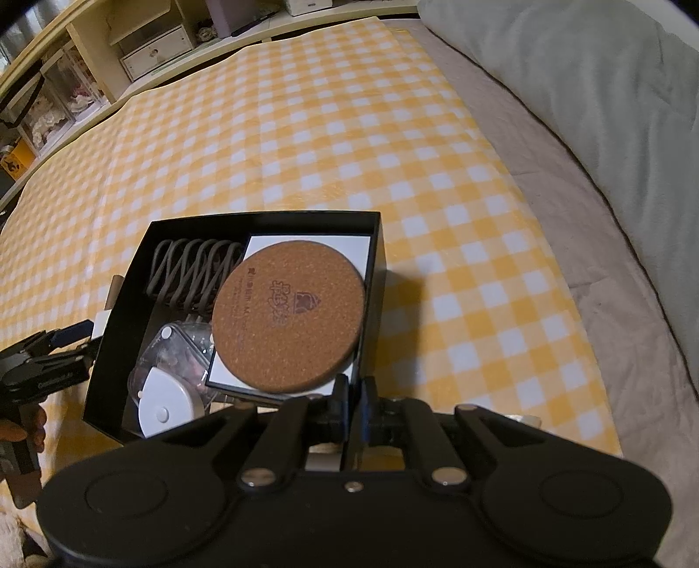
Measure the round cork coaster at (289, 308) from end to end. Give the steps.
Actual size ≈ 9.6 cm
Endpoints: (237, 377), (340, 254)
Size in pixels = √((340 − 237)² + (377 − 254)²) = 160 px
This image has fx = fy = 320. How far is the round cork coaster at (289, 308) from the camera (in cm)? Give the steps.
Depth = focal length × actual size ÷ size in pixels = 320 × 9.6 ÷ 160 = 19.2 cm
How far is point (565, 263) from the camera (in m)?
0.24
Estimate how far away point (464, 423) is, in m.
0.07
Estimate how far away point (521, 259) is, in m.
0.24
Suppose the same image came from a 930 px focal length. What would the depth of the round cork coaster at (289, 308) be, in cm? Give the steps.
Depth = focal length × actual size ÷ size in pixels = 930 × 9.6 ÷ 160 = 55.8 cm
